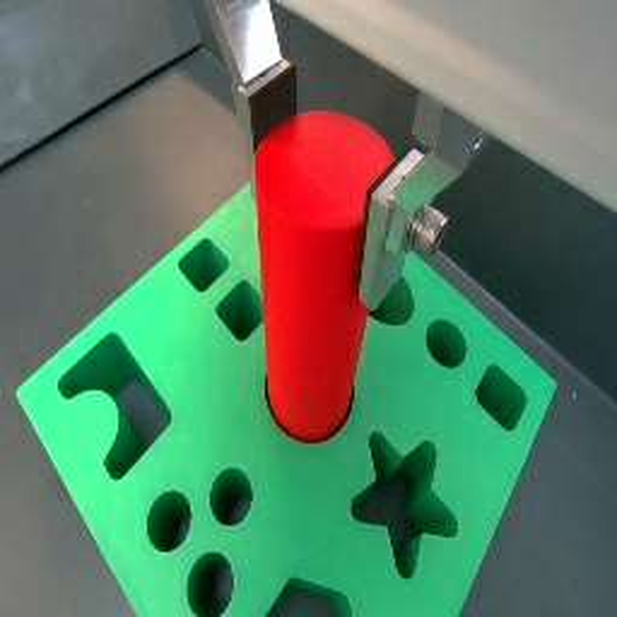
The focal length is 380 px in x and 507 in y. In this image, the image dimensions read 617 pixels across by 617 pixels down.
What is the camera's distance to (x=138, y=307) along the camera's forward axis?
23.7cm

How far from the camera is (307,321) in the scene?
0.479 ft

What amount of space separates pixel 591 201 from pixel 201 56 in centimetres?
39.9

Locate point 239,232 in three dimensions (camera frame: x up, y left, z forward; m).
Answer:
(0.041, 0.044, 0.269)

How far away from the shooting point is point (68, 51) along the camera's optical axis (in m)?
0.369

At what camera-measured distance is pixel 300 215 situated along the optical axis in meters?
0.121

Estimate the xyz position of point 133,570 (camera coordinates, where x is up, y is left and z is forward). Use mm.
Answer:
(-94, 80, 178)

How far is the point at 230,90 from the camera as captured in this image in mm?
414

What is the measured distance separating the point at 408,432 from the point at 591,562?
0.147 meters

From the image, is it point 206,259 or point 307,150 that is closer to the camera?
point 307,150

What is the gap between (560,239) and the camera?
0.267 metres

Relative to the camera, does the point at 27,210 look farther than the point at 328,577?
Yes

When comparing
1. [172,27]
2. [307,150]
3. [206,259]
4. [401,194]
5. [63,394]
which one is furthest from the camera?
[172,27]

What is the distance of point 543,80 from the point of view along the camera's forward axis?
0.204ft

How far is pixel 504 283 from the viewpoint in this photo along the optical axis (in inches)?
12.27

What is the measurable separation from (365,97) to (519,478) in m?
0.256

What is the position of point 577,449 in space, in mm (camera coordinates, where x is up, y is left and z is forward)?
(-78, -202, 273)

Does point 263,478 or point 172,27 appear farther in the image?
point 172,27

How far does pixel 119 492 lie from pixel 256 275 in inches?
4.91

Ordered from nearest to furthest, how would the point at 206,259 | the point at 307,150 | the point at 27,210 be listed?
the point at 307,150 < the point at 206,259 < the point at 27,210

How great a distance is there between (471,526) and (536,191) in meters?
0.180

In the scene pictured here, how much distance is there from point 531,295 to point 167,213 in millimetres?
312

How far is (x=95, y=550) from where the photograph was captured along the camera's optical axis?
22.4 centimetres
